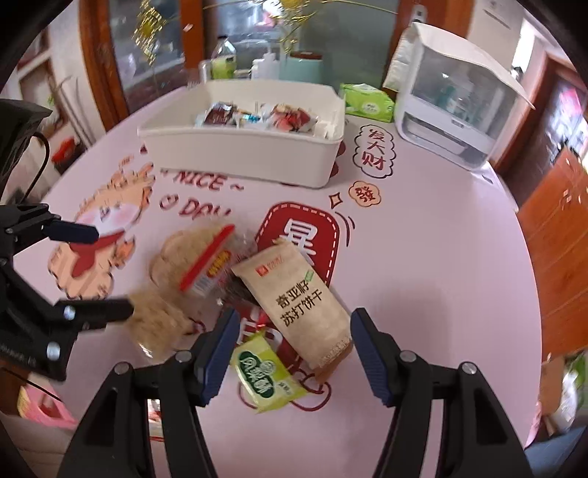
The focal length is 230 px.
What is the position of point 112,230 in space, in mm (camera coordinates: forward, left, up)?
(255, 273, 34)

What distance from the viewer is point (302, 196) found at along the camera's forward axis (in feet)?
0.988

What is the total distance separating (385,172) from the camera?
0.351 m

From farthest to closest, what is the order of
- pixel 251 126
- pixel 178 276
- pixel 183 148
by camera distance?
pixel 251 126 → pixel 183 148 → pixel 178 276

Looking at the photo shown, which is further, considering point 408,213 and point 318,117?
point 318,117

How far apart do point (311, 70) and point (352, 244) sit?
485mm

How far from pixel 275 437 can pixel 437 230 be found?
33.8 cm

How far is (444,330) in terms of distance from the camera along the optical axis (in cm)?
21.2

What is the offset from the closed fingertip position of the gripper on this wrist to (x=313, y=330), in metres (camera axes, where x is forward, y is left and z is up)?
(0.060, -0.015, -0.031)

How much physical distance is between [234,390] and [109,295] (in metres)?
0.192

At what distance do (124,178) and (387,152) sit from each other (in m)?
0.516

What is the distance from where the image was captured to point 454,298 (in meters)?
0.234

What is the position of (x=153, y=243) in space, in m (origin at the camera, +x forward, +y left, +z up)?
(0.248, 0.182, 0.012)

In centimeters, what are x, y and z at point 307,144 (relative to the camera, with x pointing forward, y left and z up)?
(24.1, -1.5, 12.7)

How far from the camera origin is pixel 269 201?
0.294 metres

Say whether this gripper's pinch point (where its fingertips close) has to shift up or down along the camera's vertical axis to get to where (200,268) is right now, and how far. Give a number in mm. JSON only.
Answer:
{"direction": "up", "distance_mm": 21}

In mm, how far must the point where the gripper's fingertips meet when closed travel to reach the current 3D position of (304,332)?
66

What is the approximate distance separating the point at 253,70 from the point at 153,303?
26.16 inches

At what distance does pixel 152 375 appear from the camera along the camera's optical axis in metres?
0.063

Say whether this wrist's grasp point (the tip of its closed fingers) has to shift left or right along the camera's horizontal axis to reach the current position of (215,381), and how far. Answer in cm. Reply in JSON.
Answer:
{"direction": "left", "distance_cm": 3.1}

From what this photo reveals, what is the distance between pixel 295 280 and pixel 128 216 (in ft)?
0.891

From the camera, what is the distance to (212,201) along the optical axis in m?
0.289

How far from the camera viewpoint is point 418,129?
39.1 cm

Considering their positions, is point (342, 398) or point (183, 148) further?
point (183, 148)

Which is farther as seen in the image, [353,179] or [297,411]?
[353,179]

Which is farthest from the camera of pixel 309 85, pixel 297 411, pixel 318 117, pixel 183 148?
pixel 318 117

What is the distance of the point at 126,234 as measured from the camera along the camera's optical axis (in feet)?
0.831
